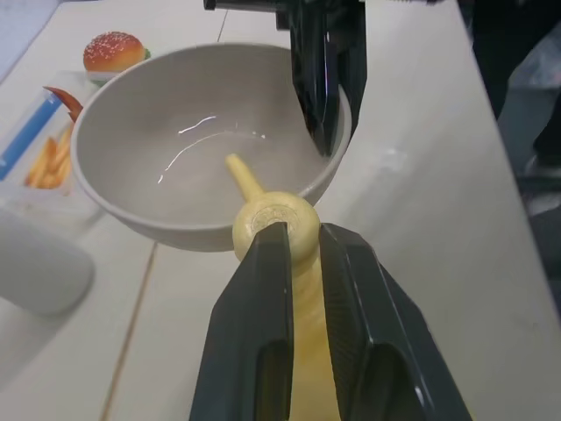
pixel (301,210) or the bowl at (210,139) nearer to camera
It's pixel (301,210).
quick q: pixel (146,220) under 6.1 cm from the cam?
No.
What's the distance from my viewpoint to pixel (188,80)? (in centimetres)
Looks like 19.1 cm.
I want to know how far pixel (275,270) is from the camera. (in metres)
Roughly 0.071 m from the viewpoint.
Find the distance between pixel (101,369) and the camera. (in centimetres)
29.2 cm or so.
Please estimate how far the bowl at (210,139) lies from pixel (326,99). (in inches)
About 3.2 in.
